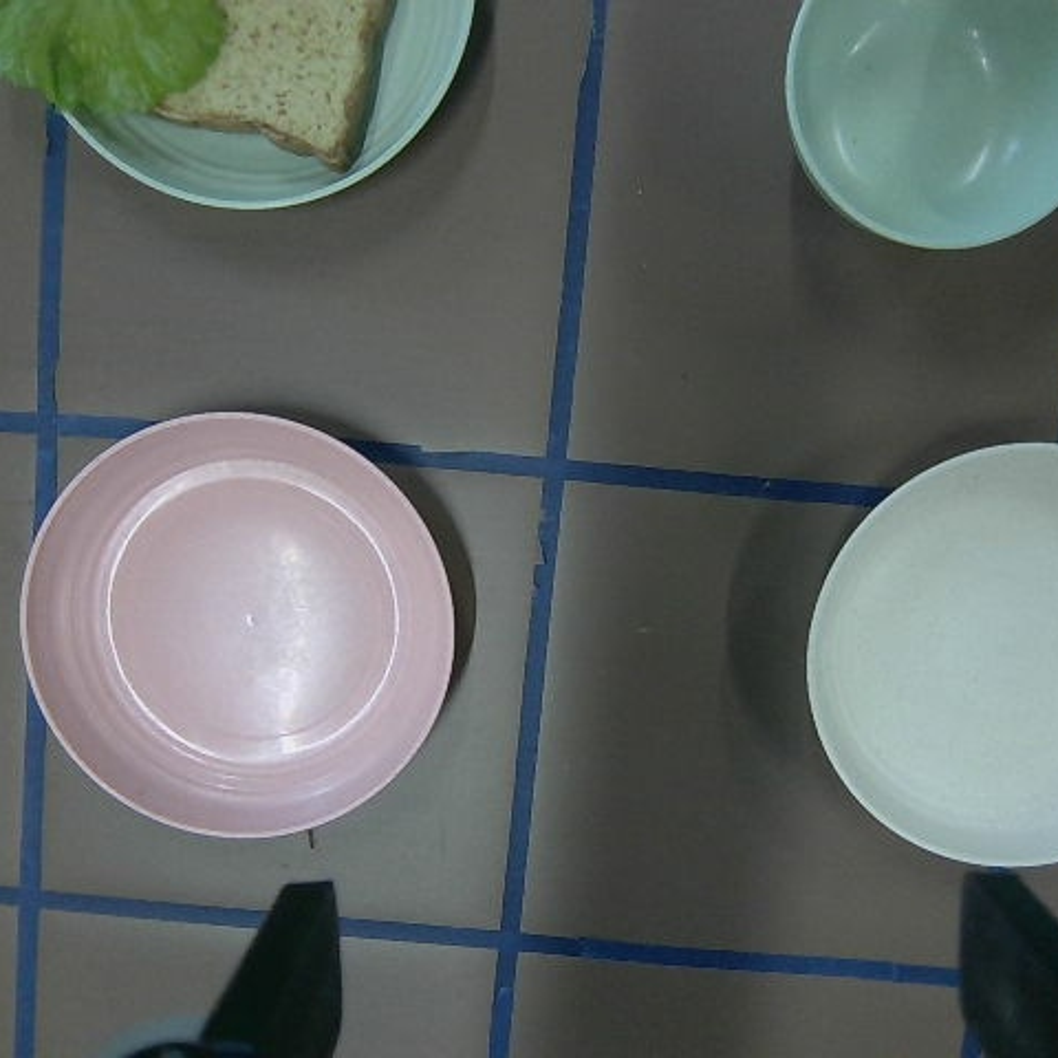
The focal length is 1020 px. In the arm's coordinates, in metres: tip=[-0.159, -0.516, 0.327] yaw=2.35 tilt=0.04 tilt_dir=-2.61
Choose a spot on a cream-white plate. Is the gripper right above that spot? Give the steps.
Cream-white plate: at (1026, 638)
Going straight down, the gripper lands at: (588, 600)
Offset right in the image ~ 0.211 m
Offset up in the image ~ -0.023 m
Image right, in the arm's axes = (cos(yaw), sin(yaw)) = (cos(2.35), sin(2.35)) = (-0.703, 0.711)
Image up, in the arm's axes = (-sin(yaw), cos(yaw)) = (-0.711, -0.703)
Move = offset right * image right + offset up * image up = 0.211 * (-0.703, 0.711) + (-0.023) * (-0.711, -0.703) = (-0.132, 0.166) m
Goal = tip + move = (-0.159, -0.516) + (-0.132, 0.166) = (-0.291, -0.350) m
Distance to move = sqrt((-0.132)**2 + 0.166**2) = 0.212 m
Lined up (within 0.02 m)? 0.212 >= 0.02, so no
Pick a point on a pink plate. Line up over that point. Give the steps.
Pink plate: at (236, 616)
Going straight down, the gripper lands at: (588, 600)
Offset right in the image ~ -0.171 m
Offset up in the image ~ -0.004 m
Image right, in the arm's axes = (cos(yaw), sin(yaw)) = (cos(2.35), sin(2.35)) = (-0.703, 0.711)
Image up, in the arm's axes = (-sin(yaw), cos(yaw)) = (-0.711, -0.703)
Move = offset right * image right + offset up * image up = -0.171 * (-0.703, 0.711) + (-0.004) * (-0.711, -0.703) = (0.123, -0.119) m
Goal = tip + move = (-0.159, -0.516) + (0.123, -0.119) = (-0.036, -0.635) m
Distance to move = sqrt(0.123**2 + (-0.119)**2) = 0.171 m
Lined up before moving (within 0.02 m)? 0.171 >= 0.02, so no
